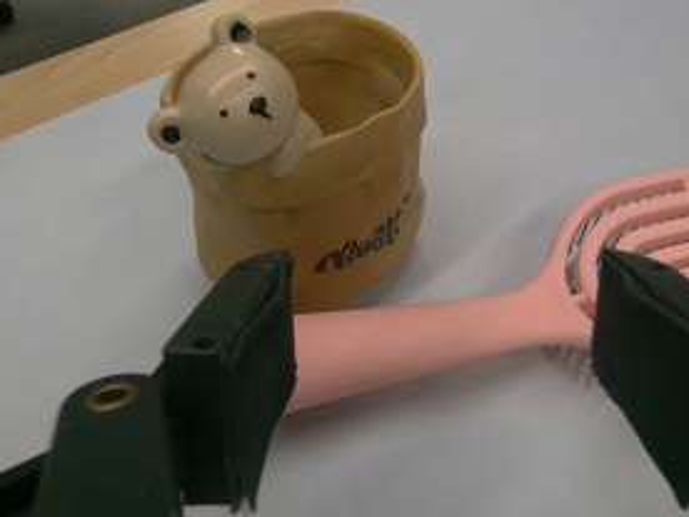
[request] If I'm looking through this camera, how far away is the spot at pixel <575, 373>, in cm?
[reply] It's about 17.9 centimeters away.
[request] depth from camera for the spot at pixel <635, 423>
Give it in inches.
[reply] Around 3.3 inches.
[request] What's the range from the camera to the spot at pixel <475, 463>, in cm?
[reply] Somewhere near 16.4 centimeters.
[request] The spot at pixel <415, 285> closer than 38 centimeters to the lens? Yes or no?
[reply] yes
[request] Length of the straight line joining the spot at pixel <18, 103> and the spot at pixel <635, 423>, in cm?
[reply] It comes to 35.8 centimeters.
